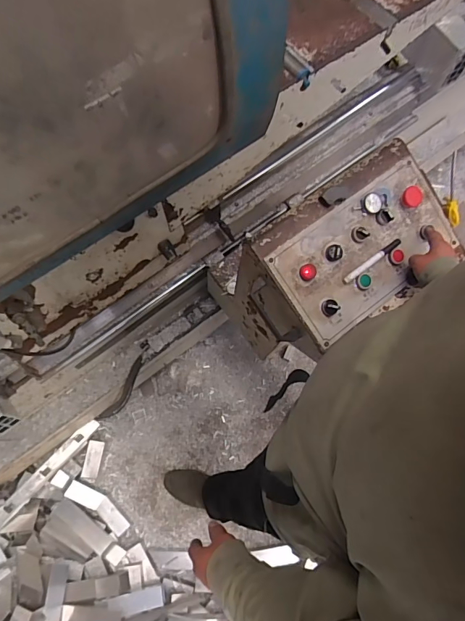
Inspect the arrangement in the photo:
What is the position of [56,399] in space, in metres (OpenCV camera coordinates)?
(-0.528, 0.271, 1.241)

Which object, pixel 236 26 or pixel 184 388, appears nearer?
pixel 236 26

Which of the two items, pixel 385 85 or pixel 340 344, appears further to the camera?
pixel 385 85

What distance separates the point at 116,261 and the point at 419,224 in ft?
1.960

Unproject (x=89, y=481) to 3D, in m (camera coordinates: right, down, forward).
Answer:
(-0.456, 0.550, 1.296)

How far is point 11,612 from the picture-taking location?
1.031m

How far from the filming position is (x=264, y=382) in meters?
1.454

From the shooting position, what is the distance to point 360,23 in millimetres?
798

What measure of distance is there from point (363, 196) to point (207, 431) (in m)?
0.954

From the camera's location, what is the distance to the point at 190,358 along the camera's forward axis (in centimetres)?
148.1

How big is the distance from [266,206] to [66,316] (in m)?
0.603

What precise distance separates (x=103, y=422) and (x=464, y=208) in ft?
5.401

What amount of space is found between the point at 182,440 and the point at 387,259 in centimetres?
94.9

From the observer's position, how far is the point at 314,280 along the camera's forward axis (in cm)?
73.9

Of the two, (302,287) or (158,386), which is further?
(158,386)

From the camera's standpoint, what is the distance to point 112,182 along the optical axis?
2.243ft

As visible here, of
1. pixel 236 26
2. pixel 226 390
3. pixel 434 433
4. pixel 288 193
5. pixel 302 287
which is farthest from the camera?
pixel 226 390

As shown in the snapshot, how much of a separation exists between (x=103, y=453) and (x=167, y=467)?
21.7 centimetres

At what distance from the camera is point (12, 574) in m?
1.118

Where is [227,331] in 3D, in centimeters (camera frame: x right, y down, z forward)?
(-1.5, 8.2, 151.8)

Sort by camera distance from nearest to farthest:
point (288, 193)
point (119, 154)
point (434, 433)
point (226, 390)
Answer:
point (434, 433), point (119, 154), point (288, 193), point (226, 390)

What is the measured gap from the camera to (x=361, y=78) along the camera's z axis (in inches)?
34.45

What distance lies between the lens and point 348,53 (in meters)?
0.784
